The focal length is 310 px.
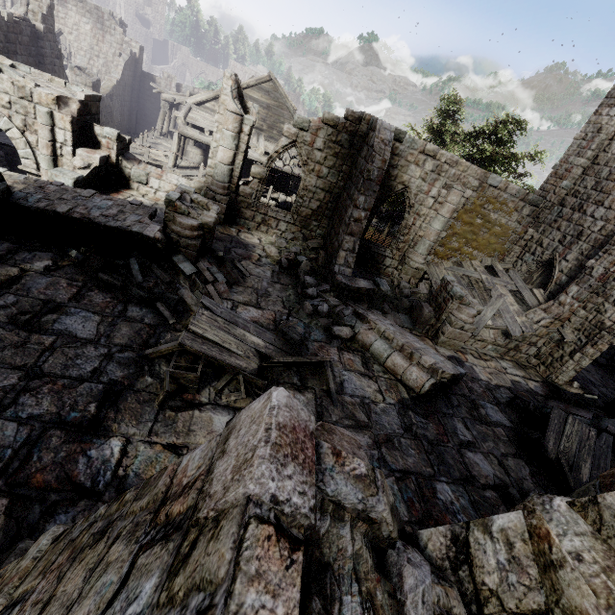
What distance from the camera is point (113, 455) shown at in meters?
4.77

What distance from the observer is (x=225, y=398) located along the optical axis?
20.7 ft

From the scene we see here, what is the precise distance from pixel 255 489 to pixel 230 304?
837 centimetres

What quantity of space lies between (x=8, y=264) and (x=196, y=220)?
4.44 metres

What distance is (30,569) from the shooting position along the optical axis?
1.90m

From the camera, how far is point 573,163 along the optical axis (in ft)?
45.9

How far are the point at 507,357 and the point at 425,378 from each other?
7.16 metres

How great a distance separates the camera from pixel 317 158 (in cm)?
1298

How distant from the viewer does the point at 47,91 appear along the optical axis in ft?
33.8

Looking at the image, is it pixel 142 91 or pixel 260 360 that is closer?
pixel 260 360

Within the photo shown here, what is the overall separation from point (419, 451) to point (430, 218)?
11.1 meters

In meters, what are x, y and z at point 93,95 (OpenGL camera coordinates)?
(-8.03, 7.96, -11.55)

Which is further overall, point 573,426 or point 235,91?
point 235,91

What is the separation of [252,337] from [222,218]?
25.7 feet

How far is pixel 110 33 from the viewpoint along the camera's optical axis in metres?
27.4

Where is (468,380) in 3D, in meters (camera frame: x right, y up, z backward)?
(5.49, -2.48, -10.49)

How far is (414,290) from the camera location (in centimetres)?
1393

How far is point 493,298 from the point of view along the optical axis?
1366 centimetres

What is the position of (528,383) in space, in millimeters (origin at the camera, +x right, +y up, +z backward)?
(8545, -2960, -11914)

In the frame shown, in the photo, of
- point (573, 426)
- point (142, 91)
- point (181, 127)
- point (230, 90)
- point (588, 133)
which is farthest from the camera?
point (142, 91)

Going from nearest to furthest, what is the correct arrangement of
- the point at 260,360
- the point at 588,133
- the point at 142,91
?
the point at 260,360
the point at 588,133
the point at 142,91

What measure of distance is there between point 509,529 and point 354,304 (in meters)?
9.06

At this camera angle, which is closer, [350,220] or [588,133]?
[350,220]
